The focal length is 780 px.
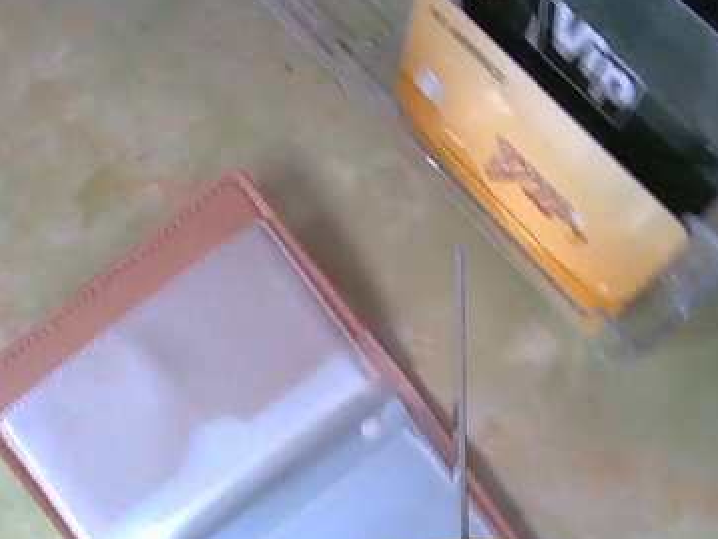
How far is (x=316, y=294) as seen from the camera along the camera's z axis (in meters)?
0.222

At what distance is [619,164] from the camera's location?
6.27 inches

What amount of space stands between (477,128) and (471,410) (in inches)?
2.99

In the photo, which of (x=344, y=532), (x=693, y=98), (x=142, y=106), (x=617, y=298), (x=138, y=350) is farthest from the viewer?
(x=142, y=106)

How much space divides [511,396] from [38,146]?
170mm

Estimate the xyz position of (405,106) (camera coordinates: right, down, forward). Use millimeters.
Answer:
(13, -45, 214)

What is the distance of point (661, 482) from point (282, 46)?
167 mm

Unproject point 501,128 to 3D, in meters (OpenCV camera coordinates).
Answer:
(0.035, -0.034, 0.185)

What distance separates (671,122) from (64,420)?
18.0cm

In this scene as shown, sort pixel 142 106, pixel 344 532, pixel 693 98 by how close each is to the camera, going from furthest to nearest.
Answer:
pixel 142 106
pixel 344 532
pixel 693 98

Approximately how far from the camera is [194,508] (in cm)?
21.9

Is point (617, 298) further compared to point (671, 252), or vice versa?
point (617, 298)

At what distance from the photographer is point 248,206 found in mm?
234

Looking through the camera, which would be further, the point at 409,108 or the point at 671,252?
the point at 409,108

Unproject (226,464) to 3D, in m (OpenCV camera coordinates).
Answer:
(-0.036, 0.054, 0.219)

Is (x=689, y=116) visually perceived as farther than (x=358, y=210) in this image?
No

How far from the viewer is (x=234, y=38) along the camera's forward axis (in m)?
0.248

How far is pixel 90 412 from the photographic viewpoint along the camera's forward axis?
228 mm

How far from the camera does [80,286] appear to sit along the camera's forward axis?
25.1 centimetres

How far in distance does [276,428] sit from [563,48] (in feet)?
0.407

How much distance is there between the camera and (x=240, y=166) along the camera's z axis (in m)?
0.241

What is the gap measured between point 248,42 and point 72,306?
0.310ft

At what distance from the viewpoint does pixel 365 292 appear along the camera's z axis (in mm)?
224
